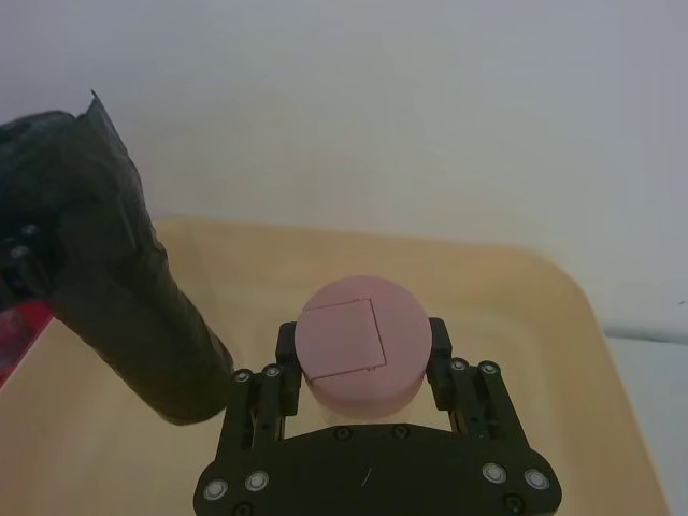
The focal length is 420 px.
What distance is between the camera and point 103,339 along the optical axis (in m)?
0.166

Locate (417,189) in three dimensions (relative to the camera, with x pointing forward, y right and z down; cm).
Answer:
(30.5, 5.2, -4.9)

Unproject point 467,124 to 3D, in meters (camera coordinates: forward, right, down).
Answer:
(0.265, 0.076, -0.084)

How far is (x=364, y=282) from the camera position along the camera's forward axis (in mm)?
165

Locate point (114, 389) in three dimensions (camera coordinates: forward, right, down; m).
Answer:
(0.315, -0.174, 0.099)

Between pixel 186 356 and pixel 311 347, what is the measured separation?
72 millimetres

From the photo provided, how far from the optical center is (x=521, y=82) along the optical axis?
0.798ft

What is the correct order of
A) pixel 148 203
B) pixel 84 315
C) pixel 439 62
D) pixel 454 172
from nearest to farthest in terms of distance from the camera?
pixel 84 315
pixel 439 62
pixel 454 172
pixel 148 203

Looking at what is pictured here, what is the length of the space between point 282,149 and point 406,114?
91 millimetres

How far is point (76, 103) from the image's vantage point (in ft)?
0.959

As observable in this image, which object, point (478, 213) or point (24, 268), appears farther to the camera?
point (478, 213)

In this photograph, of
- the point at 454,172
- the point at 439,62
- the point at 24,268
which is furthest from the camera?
the point at 454,172

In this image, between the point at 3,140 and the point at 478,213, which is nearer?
the point at 3,140

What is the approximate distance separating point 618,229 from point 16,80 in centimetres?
44.2

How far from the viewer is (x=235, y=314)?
14.34 inches

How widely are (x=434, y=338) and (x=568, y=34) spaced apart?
182mm

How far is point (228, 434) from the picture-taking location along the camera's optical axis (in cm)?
12.4

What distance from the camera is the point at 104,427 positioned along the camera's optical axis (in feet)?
0.976

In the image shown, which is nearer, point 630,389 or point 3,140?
point 3,140

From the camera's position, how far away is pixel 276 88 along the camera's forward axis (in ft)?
0.869

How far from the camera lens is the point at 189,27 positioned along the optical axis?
0.246 metres

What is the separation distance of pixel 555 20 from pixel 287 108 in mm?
159

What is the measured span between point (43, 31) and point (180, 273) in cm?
19.2
